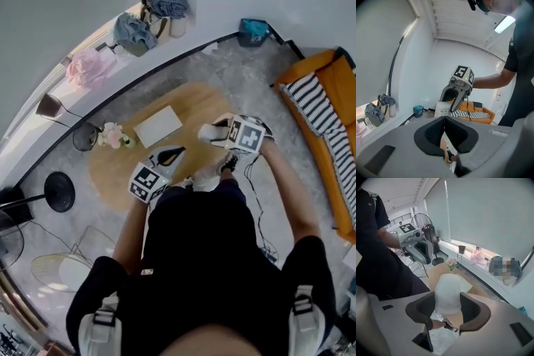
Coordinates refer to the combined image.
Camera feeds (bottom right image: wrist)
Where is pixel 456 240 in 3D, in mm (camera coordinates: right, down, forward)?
(314, -725, 1330)

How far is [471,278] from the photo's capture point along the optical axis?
1159mm

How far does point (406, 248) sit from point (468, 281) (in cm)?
70.6

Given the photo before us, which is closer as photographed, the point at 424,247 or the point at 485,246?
the point at 424,247

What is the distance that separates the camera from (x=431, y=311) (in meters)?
0.07

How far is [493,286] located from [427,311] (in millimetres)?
1210

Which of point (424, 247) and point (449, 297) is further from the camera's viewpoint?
point (424, 247)

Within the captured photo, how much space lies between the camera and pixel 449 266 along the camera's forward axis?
0.59 m

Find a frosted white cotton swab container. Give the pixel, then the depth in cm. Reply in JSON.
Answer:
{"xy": [448, 294], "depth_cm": 8.0}

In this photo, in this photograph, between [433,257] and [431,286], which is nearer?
[431,286]

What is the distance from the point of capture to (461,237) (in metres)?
1.14

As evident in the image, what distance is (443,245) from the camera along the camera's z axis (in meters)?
1.76

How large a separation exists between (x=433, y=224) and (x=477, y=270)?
7.843ft

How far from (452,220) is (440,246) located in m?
1.03

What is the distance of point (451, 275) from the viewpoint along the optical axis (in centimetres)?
10.0

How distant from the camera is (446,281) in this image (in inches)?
3.64

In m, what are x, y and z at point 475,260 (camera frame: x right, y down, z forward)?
(0.620, -0.130, 0.953)

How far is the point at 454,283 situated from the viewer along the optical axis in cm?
8.8
